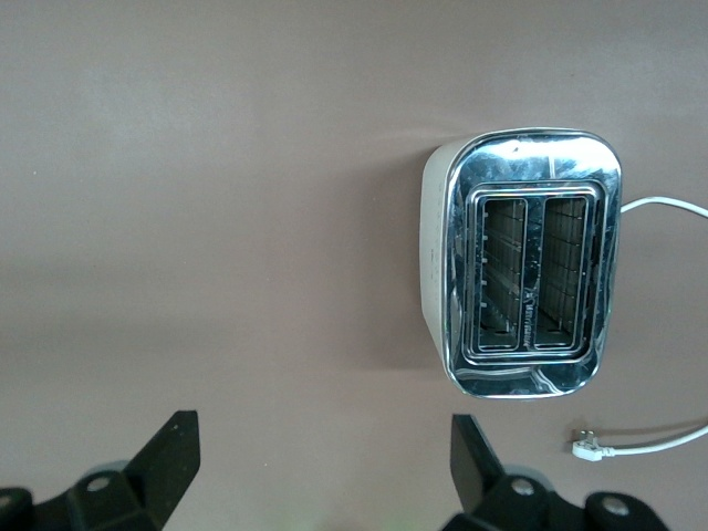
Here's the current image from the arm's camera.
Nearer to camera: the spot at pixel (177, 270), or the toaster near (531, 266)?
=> The toaster near (531, 266)
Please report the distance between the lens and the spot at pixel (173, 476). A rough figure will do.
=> Approx. 5 inches
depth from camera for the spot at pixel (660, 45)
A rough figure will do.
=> Approx. 20 inches
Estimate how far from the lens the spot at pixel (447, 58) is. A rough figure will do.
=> Approx. 20 inches
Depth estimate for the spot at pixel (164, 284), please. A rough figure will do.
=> Approx. 22 inches
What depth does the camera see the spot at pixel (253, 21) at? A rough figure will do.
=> Approx. 19 inches
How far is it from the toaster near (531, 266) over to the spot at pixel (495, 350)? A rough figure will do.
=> Approx. 3 inches
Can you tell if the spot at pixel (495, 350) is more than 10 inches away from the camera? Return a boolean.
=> True
